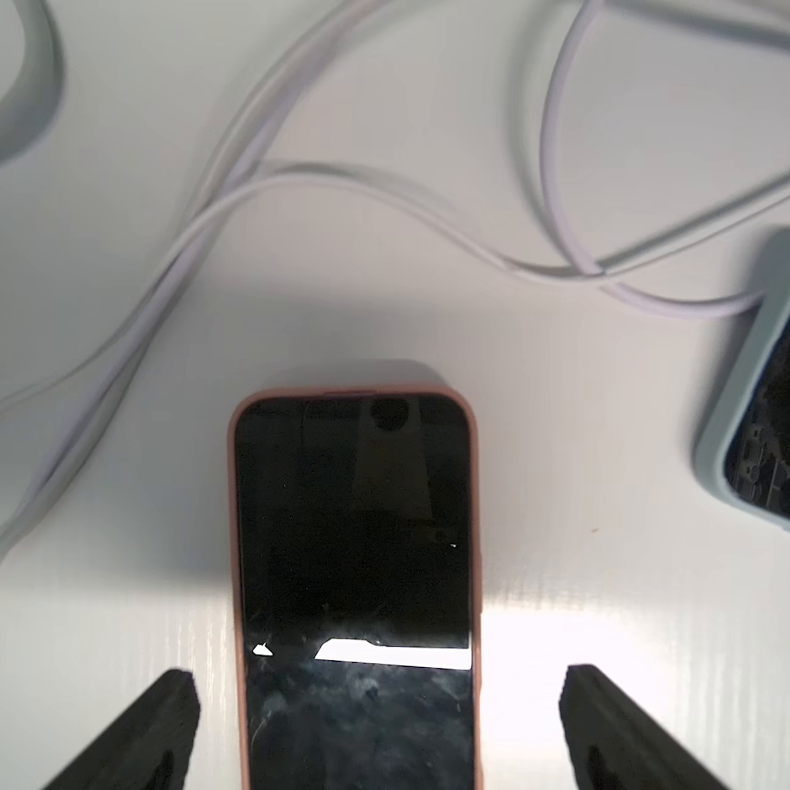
the pink-cased phone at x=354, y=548 distance from viewpoint = 5.0 in
lateral correction for the pink-cased phone = left 0.3 in
